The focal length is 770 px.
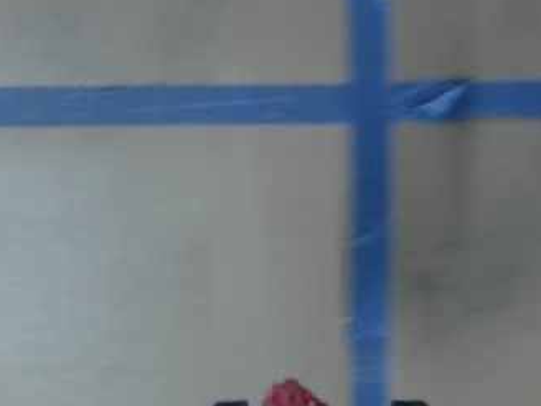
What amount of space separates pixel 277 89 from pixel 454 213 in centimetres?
5.4

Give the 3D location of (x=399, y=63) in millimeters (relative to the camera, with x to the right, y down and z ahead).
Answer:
(31, -33, 183)

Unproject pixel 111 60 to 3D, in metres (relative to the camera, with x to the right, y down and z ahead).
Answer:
(-0.039, -0.035, 0.185)

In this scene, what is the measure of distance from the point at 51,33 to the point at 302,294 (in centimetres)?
9.0

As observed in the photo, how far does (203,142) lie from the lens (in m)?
0.19

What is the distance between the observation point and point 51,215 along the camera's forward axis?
196 millimetres

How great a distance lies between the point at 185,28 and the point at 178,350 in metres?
0.08

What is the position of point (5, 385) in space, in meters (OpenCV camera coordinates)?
(-0.072, 0.049, 0.208)

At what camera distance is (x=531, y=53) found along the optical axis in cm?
18.1

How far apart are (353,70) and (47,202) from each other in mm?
84

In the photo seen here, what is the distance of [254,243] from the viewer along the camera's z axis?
196mm

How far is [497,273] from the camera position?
0.20m

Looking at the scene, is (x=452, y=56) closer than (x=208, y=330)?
Yes

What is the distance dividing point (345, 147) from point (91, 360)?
0.289ft

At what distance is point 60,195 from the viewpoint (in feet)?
0.64

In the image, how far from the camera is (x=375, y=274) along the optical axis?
0.20m

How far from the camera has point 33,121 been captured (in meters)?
0.19

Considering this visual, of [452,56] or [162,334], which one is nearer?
[452,56]

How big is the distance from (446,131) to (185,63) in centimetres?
6.5

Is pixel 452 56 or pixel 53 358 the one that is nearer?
pixel 452 56

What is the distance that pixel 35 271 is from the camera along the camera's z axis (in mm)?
200
